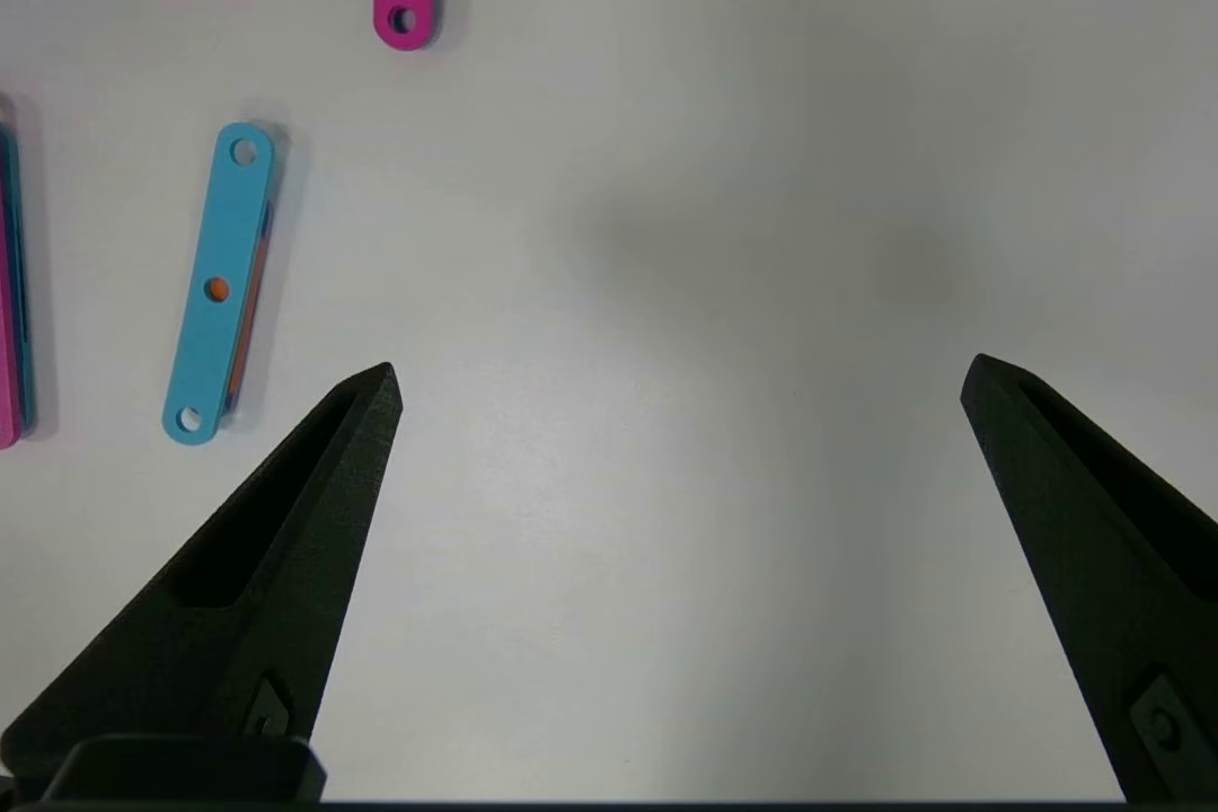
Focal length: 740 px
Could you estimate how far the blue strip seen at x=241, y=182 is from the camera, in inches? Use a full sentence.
The camera is separated from the blue strip seen at x=241, y=182 by 10.2 inches.
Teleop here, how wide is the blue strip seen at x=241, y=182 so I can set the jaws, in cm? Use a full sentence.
A gripper closing on the blue strip seen at x=241, y=182 needs an opening of about 2.1 centimeters.
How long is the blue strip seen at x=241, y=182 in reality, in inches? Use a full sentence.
Taking its longest dimension, the blue strip seen at x=241, y=182 measures about 4.6 inches.
